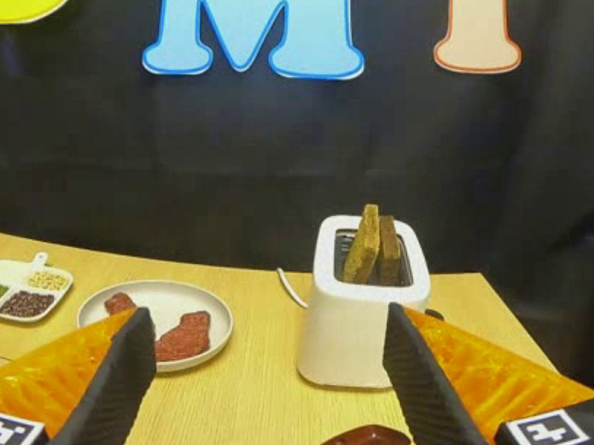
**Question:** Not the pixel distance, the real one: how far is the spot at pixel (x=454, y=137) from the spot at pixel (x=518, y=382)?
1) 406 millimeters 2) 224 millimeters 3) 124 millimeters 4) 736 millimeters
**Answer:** 4

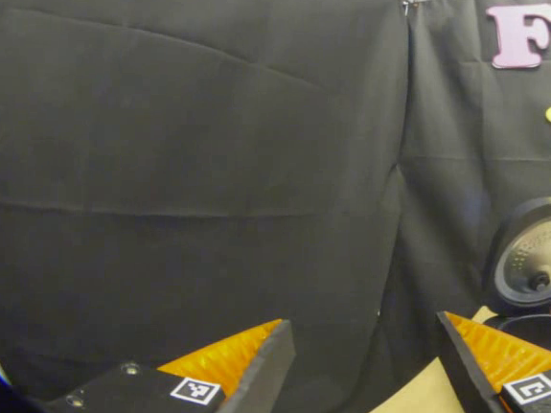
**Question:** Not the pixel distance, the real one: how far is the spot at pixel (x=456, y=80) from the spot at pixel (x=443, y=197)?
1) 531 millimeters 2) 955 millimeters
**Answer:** 1

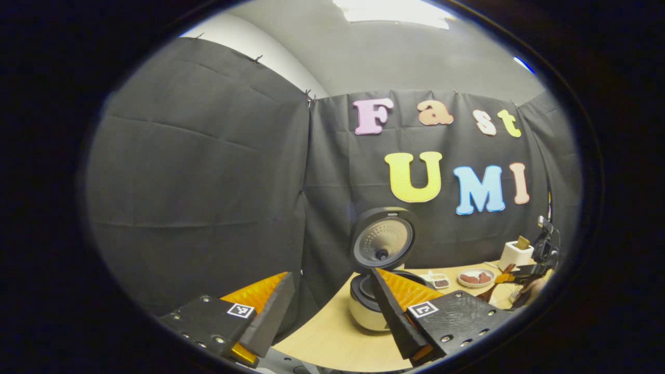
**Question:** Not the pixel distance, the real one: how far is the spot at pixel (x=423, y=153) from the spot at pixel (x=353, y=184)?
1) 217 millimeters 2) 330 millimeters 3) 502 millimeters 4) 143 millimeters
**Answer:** 3

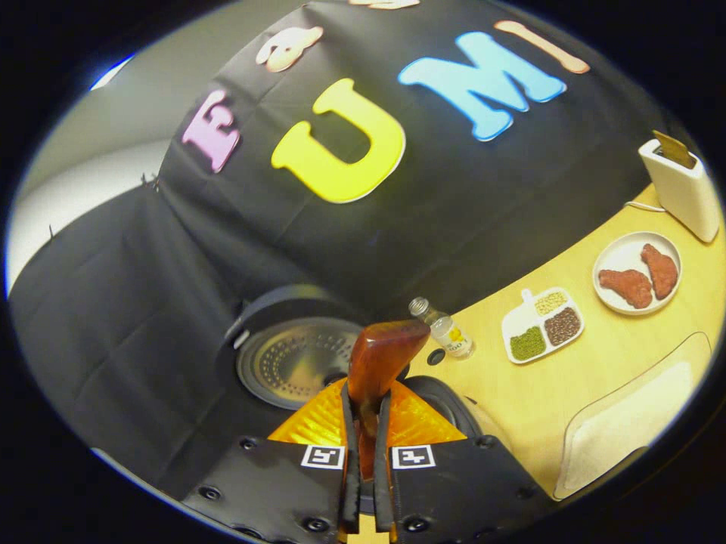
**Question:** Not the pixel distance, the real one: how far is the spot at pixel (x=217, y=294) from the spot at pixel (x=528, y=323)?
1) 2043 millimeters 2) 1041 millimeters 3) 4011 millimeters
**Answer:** 2

